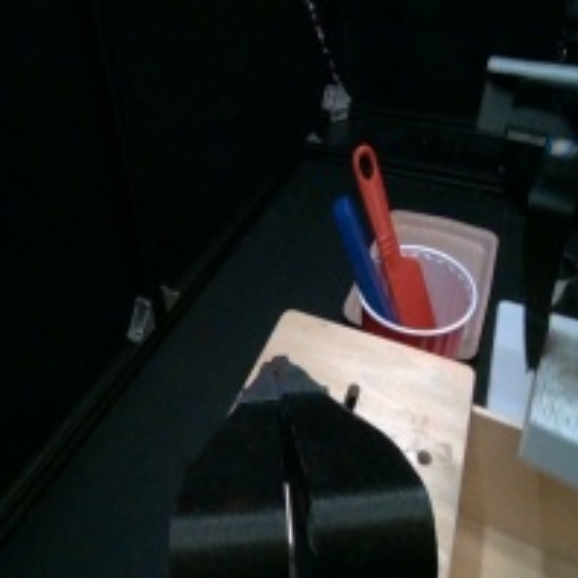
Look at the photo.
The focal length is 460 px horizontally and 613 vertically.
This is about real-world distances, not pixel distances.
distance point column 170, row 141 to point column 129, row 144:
87 mm
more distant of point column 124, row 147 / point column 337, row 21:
point column 337, row 21
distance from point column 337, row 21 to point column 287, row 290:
552 mm
